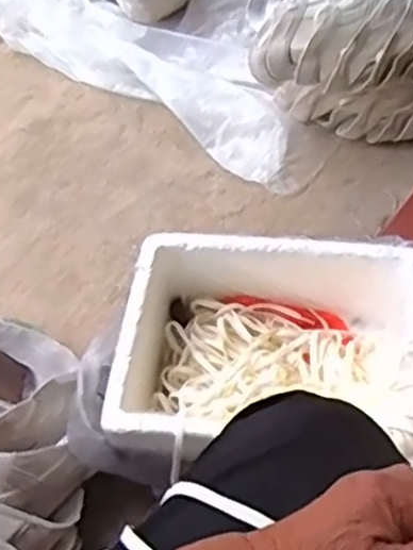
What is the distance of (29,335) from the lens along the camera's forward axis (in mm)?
978

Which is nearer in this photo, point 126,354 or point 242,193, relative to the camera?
point 126,354

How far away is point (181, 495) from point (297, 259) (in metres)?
0.45

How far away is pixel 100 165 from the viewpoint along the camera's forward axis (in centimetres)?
128.1

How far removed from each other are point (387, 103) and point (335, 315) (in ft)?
1.29

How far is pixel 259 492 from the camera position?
470mm

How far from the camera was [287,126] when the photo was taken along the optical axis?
1.20 m

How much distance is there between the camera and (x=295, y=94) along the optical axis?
120.0 centimetres

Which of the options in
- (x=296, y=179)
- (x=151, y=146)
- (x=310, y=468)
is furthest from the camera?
(x=151, y=146)

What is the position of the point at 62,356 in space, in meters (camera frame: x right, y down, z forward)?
(-0.190, 0.107, 0.996)

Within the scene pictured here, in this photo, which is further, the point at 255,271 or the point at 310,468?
the point at 255,271

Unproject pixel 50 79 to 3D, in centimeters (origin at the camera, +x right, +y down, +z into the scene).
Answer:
(-30.9, -38.9, 144.5)

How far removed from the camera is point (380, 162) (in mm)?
1156

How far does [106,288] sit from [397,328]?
48.2 centimetres

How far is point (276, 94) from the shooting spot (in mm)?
1214

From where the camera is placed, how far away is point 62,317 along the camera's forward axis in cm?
112.5

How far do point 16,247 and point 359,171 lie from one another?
1.855ft

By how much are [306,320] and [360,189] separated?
0.965 ft

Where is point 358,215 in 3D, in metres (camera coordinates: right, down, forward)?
(0.233, -0.092, 1.105)

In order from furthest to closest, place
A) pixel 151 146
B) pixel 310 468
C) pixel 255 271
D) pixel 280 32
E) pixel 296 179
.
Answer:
pixel 151 146 > pixel 296 179 > pixel 280 32 > pixel 255 271 > pixel 310 468

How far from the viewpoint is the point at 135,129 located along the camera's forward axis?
4.297 ft

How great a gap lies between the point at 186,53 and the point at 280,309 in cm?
63.0

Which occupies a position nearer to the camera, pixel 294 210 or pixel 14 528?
pixel 14 528
